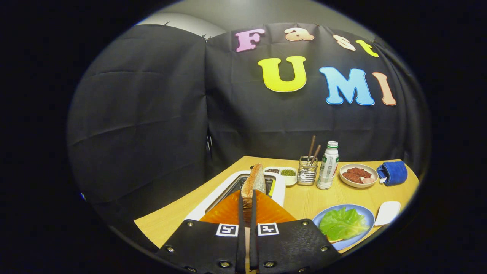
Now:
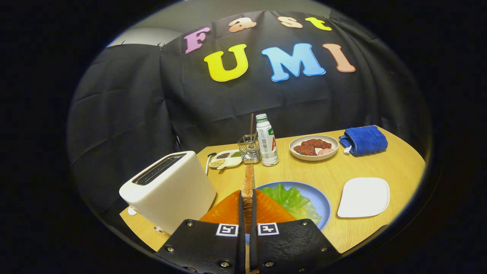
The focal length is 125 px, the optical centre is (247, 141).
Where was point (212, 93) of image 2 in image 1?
[263, 101]
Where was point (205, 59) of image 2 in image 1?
[260, 63]
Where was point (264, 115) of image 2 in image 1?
[336, 144]
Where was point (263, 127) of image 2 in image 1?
[333, 154]
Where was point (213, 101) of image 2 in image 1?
[264, 110]
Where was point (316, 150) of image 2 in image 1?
[361, 178]
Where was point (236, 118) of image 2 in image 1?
[285, 134]
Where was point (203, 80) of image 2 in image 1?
[255, 85]
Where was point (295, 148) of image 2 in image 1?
[344, 175]
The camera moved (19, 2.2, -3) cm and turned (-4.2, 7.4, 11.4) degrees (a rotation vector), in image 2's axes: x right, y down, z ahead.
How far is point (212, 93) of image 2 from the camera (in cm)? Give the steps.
In image 1: (263, 101)
Lens distortion: too large to triangulate
Estimated depth ≈ 78.3 cm
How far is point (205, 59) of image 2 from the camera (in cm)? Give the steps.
In image 1: (260, 63)
Lens distortion: too large to triangulate
Estimated depth ≈ 71.5 cm
